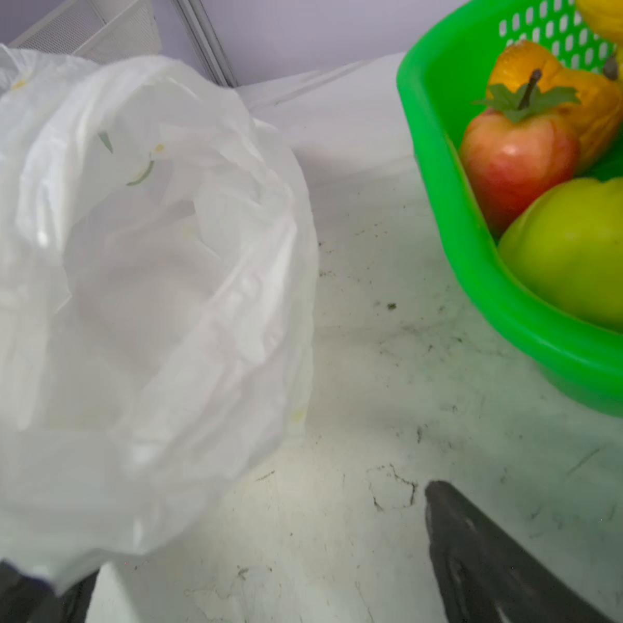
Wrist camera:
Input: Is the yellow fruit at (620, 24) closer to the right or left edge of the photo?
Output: right
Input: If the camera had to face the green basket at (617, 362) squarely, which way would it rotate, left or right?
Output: right
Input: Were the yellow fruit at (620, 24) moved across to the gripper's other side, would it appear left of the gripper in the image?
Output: yes
